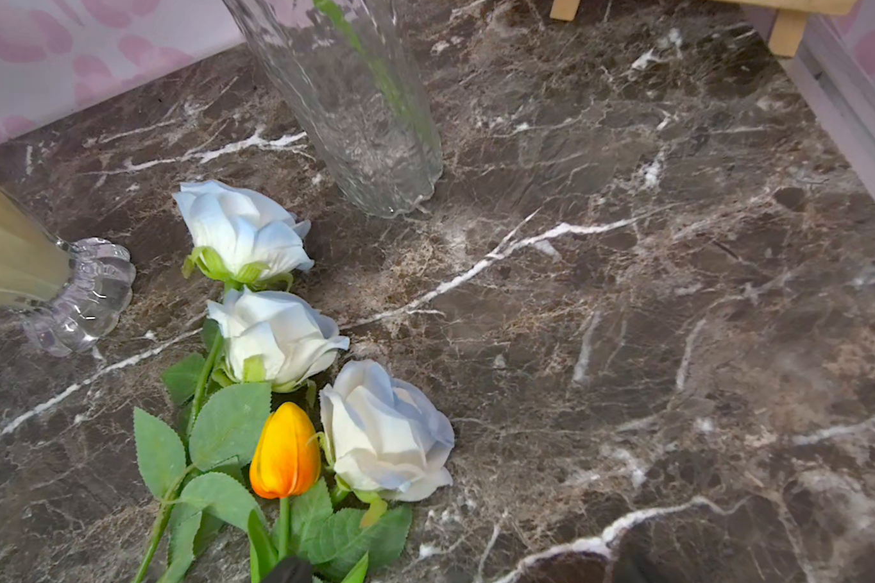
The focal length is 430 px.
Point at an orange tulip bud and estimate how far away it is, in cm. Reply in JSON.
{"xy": [287, 450], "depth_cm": 22.2}
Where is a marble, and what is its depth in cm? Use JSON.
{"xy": [693, 356], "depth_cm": 23.9}
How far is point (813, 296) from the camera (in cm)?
23.7
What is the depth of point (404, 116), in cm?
24.9
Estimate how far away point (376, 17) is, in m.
0.20
